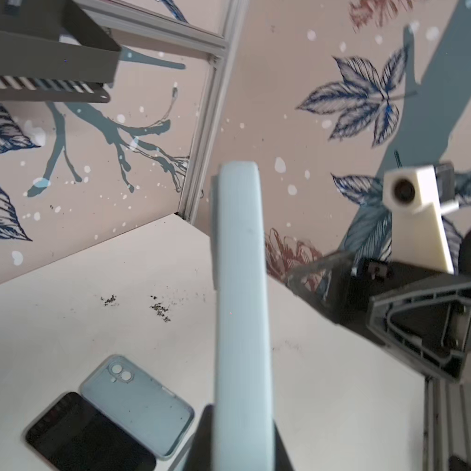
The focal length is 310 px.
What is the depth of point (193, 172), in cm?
87.2
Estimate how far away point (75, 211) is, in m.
0.624
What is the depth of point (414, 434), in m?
0.536
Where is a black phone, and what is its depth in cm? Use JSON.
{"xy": [79, 440], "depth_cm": 37.5}
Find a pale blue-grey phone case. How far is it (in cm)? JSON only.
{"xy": [138, 403], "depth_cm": 43.6}
